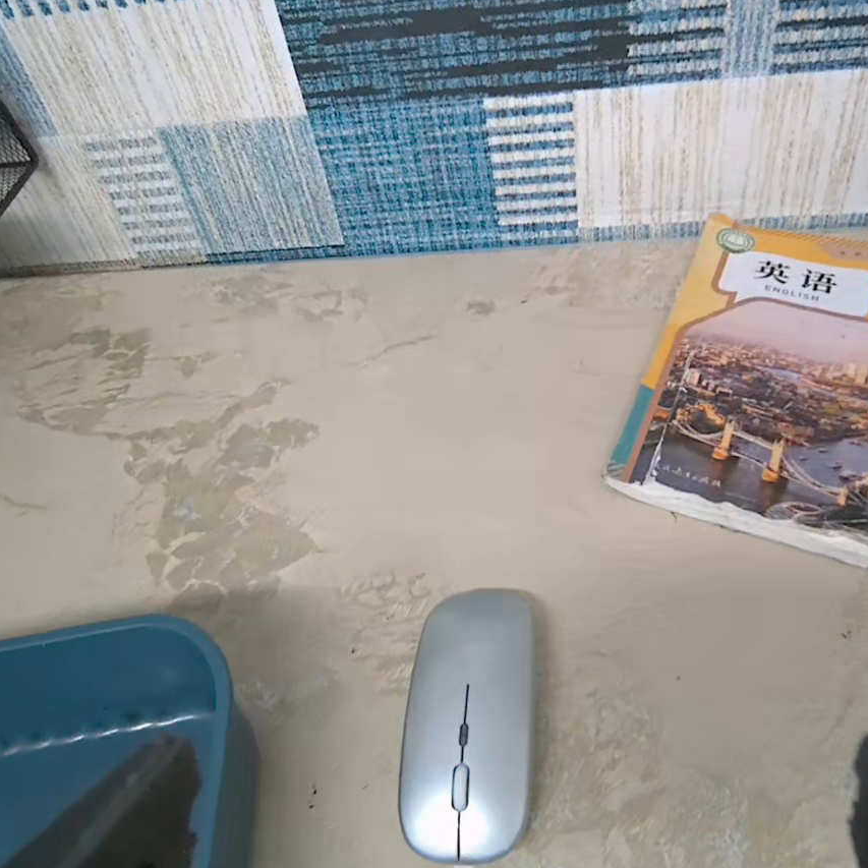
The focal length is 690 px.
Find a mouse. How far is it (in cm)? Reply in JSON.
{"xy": [470, 695], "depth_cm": 31.7}
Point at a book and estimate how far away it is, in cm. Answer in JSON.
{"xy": [796, 428], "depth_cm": 40.2}
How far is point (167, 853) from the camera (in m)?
0.089
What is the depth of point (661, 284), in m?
0.523
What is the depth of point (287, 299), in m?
0.560
